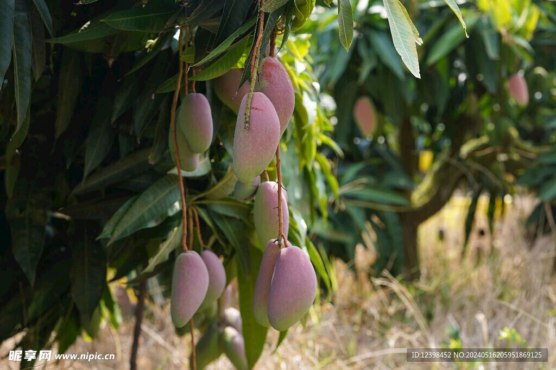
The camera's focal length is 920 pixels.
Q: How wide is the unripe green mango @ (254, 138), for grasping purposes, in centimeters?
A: Something like 5.1 centimeters.
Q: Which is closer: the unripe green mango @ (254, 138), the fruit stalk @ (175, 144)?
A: It's the unripe green mango.
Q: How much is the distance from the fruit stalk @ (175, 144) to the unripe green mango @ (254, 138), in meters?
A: ~0.265 meters
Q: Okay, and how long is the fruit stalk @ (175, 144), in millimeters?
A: 319 millimeters.
